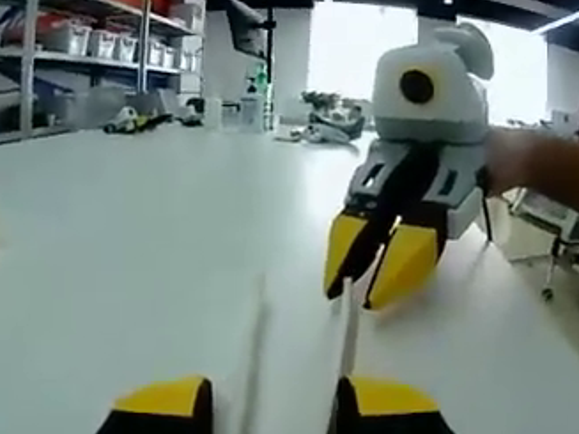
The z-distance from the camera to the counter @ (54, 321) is 14.9 centimetres.
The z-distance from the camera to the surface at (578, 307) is 164.3 centimetres.
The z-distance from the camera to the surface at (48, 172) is 47.8 centimetres.
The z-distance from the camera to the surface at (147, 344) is 14.5 centimetres.
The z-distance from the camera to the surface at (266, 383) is 13.1 centimetres.
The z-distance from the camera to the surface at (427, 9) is 487.8 centimetres.
